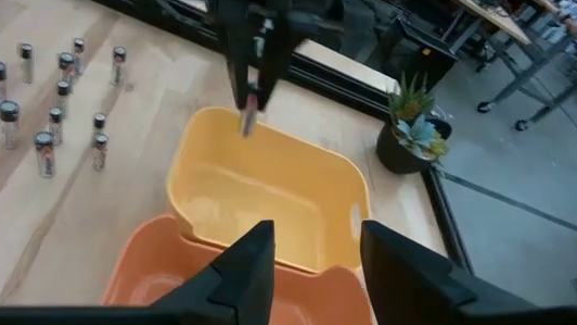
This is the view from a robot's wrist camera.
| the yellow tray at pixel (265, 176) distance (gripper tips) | 31.0 centimetres |
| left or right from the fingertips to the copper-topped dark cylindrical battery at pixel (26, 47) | left |
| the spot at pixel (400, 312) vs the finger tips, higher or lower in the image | lower |
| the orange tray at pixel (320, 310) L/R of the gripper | right |
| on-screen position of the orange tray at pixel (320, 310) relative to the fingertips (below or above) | below |
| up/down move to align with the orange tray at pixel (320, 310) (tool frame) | down: 17.9 centimetres |
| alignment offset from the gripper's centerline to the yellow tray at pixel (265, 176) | left: 3.4 centimetres / down: 9.4 centimetres |
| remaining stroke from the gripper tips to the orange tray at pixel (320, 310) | 16.6 centimetres |
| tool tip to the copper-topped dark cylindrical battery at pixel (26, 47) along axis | 26.1 centimetres |
